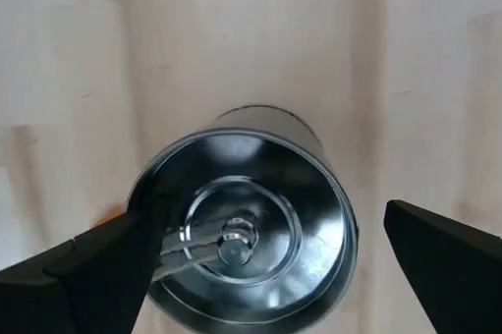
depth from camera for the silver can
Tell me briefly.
The camera is 10.4 centimeters from the silver can.
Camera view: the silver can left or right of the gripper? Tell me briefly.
Pretty sure it's left.
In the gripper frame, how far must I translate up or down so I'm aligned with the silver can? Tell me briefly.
1.6 centimeters up in the wrist view.
